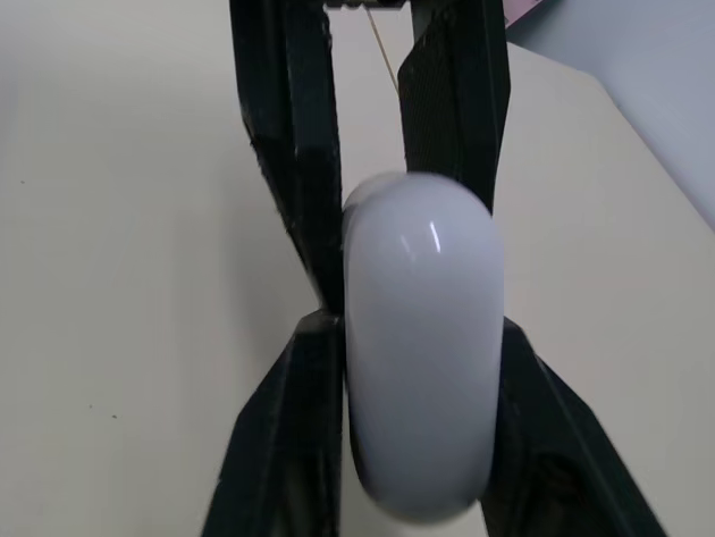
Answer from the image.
Estimate the true distance between the surface at <394, 365> and the surface at <336, 402>. Give it in inches.
0.4

Quick check: how far is the surface at <304, 391> from the surface at <310, 159>? Give it in inches.
1.5

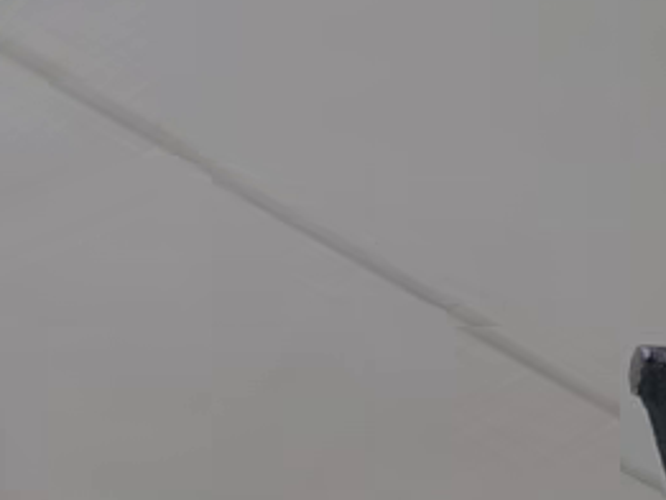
Estimate the true distance between the surface at <664, 394> and the surface at <59, 103>. Give it in inches.
17.0

Quick check: how far is the surface at <253, 154> from the surface at <136, 139>? Give it in inches.
2.5

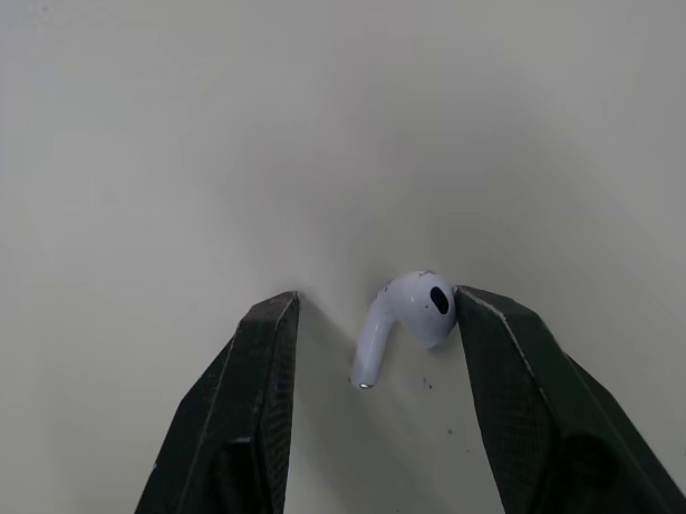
Estimate the true distance between the surface at <436, 360> and the surface at <318, 378>. Give it in inches.
1.2

Quick check: how far is the surface at <320, 356> from the surface at <375, 213>? Give it in inches.
1.5

